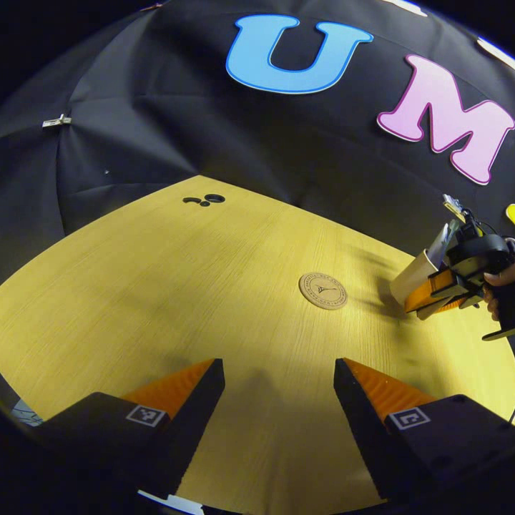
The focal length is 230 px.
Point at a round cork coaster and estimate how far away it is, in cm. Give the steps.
Location: (322, 290)
Endpoints: (299, 279), (346, 302)
Apparent size = √((346 - 299)² + (302 - 279)²) = 52 px
True size ≈ 8.9 cm
Distance = focal length × true size / apparent size = 230 × 8.9 / 52 = 39.4 cm
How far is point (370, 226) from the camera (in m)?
0.61
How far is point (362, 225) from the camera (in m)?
0.62
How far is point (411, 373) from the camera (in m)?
0.26
